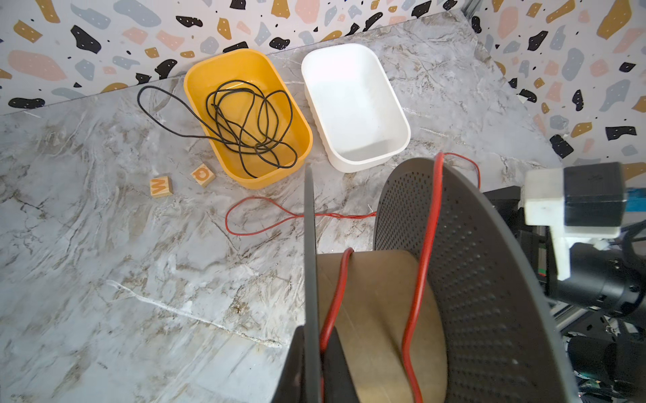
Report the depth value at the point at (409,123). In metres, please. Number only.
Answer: 0.511
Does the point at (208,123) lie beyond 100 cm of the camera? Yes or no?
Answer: no
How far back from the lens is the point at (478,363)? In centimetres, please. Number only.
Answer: 8.4
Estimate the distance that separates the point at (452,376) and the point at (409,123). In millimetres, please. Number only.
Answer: 506
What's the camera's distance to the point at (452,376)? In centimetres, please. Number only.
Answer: 9.8
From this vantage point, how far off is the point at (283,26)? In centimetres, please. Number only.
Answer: 49.7
